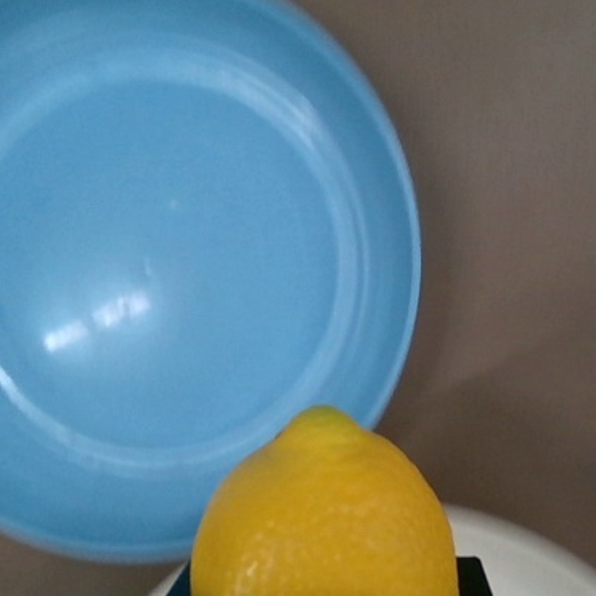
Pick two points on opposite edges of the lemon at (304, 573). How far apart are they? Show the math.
True span ≈ 5.6 cm
Edges: (191, 573), (455, 573)
Apparent span = 455 − 191 = 264 px
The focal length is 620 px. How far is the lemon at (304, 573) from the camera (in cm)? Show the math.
Depth = focal length × true span ÷ apparent span = 620 × 5.6 ÷ 264 = 13.2 cm
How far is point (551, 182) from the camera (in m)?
0.23
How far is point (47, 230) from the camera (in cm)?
21.9
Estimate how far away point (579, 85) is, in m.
0.23
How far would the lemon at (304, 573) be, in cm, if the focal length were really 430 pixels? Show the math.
Depth = focal length × true span ÷ apparent span = 430 × 5.6 ÷ 264 = 9.1 cm
